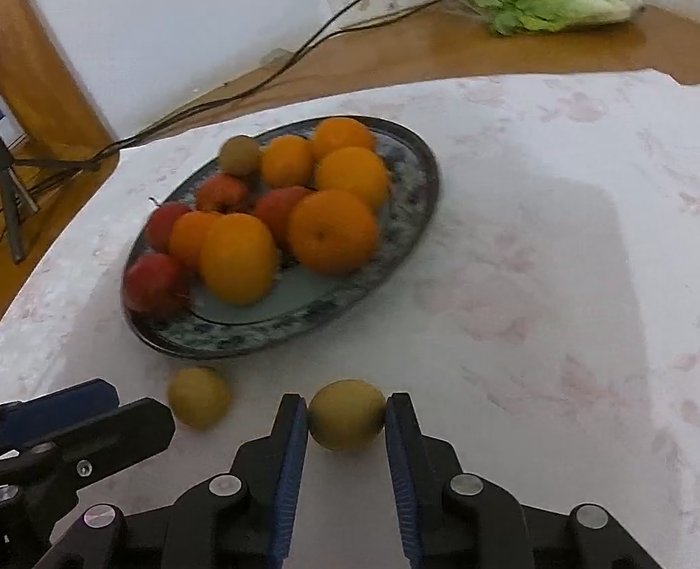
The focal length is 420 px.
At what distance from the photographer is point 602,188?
0.172m

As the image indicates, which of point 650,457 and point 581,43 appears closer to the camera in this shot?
point 650,457

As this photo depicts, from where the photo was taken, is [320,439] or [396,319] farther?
[396,319]

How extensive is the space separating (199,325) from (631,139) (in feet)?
0.816

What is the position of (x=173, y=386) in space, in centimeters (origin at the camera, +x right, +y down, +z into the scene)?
(-6.8, 3.9, 14.8)

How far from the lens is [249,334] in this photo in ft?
0.553

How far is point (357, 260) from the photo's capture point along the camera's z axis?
0.537ft

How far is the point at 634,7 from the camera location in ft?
0.939

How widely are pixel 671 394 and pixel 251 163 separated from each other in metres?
0.220

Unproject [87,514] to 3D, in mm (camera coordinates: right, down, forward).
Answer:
(-53, 46, 63)

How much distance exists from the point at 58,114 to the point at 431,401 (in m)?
0.547

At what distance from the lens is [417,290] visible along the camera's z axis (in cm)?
16.9

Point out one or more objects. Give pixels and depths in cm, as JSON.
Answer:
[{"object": "blue patterned plate", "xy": [402, 224], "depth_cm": 18.3}]

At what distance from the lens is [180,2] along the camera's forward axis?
39.6 cm

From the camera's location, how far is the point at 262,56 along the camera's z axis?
479mm

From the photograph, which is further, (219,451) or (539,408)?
(219,451)

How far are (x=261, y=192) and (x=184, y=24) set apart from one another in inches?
14.54

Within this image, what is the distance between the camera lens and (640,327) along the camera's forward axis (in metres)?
0.126
